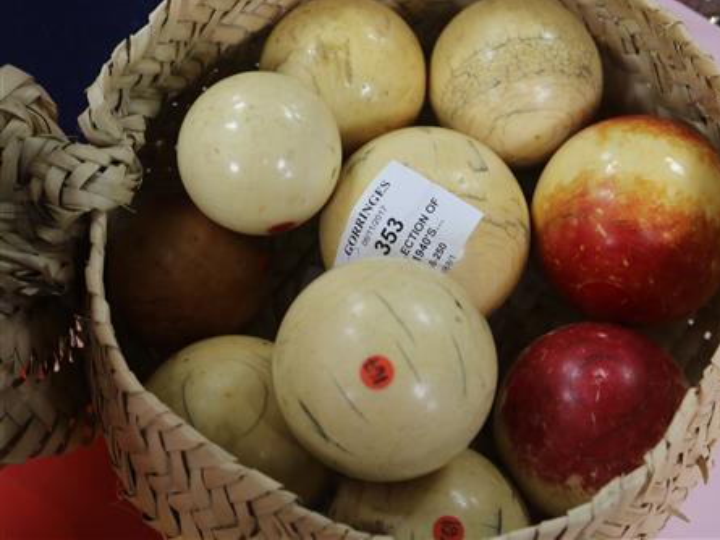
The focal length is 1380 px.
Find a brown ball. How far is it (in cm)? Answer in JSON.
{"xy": [183, 274], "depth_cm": 37.3}
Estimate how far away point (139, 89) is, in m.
0.376
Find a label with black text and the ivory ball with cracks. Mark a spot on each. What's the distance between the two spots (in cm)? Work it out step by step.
Label with black text: at (408, 220), depth ≈ 37.0 cm
Ivory ball with cracks: at (384, 369), depth ≈ 32.2 cm
Gap in the image plane ≈ 3.6 cm
Depth gap = 37.0 - 32.2 = 4.8 cm
Total distance = √(gap in the image plane² + depth gap²) = √(3.6² + 4.8²) = 6.0 cm
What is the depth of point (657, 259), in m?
0.370
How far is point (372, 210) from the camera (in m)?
0.372
